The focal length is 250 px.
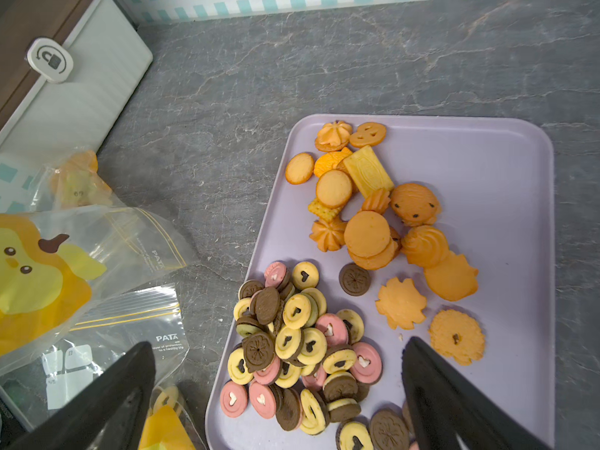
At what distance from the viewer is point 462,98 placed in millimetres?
318

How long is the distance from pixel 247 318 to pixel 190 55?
497mm

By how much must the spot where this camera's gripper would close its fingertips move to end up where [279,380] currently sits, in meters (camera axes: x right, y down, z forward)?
(-0.010, 0.085, 0.138)

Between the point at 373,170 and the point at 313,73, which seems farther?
the point at 313,73

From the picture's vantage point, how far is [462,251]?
0.869 feet

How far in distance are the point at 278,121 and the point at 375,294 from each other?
261 millimetres

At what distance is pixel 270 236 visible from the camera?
317 mm

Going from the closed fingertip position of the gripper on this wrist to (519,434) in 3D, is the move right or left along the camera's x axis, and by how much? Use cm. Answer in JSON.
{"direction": "right", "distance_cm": 5.9}

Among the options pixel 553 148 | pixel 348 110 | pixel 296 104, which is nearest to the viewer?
pixel 553 148

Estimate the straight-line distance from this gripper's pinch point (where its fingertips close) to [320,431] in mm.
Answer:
186

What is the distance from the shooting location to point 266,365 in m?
0.228

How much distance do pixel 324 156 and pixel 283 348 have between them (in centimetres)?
20.8

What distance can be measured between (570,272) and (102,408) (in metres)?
0.338

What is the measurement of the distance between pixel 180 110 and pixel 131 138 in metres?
0.113

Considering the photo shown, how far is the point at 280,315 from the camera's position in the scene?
9.68 inches

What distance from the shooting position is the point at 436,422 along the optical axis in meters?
0.086

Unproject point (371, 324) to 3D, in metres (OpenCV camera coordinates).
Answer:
(0.069, 0.092, 0.263)

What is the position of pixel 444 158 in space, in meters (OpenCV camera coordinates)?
(0.159, -0.070, 0.298)

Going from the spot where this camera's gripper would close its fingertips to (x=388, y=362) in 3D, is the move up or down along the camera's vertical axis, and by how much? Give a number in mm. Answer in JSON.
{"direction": "down", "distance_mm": 72}

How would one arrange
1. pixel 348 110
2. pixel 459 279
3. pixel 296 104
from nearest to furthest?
pixel 459 279 < pixel 348 110 < pixel 296 104

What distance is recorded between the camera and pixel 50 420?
58 millimetres

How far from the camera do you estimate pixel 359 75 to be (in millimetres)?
365

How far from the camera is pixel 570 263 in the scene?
24.7cm

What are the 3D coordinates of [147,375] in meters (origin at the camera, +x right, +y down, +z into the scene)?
(-0.056, 0.051, 0.088)

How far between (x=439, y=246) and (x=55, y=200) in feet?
1.753

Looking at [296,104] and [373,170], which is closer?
[373,170]

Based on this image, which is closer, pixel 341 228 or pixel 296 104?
pixel 341 228
